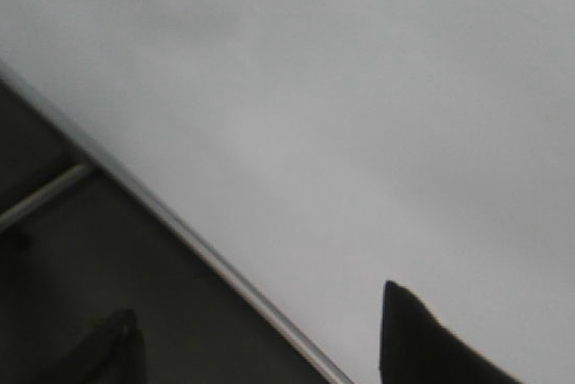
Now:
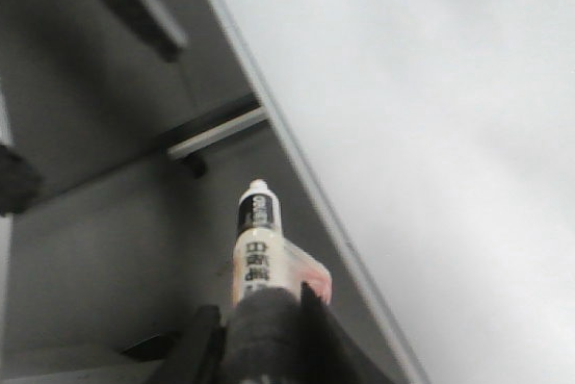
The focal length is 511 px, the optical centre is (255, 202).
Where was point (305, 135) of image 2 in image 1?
[113, 143]
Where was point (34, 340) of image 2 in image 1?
out of view
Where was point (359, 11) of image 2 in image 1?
[129, 34]
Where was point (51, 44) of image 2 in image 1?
out of view
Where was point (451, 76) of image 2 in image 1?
[204, 63]
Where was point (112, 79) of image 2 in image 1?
out of view
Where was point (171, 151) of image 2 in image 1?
out of view
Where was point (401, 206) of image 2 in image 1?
[199, 168]
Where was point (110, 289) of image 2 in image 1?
out of view
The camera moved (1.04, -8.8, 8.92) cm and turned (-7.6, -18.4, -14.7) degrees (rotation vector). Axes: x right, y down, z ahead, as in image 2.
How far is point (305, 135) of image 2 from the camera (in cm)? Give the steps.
In image 1: (113, 143)
Lens distortion: small
Corrected for the turn = (113, 143) rotated by (7.6, 18.4, 14.7) degrees = (306, 63)
Disparity in y = 63 - 135 = -72 px
Pixels from centre = 63 - 202 = -139 px
Depth = (focal length × move down - pixels from centre × move ahead) / disparity = (511 × (-8.8) - (-139) × 8.92) / (-72) = (-4496.8 - (-1239.88)) / (-72) = -3256.92 / (-72) = 45.2 cm
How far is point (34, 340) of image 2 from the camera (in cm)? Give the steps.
In image 1: out of view, so can't triangulate
Depth ≈ 113.5 cm
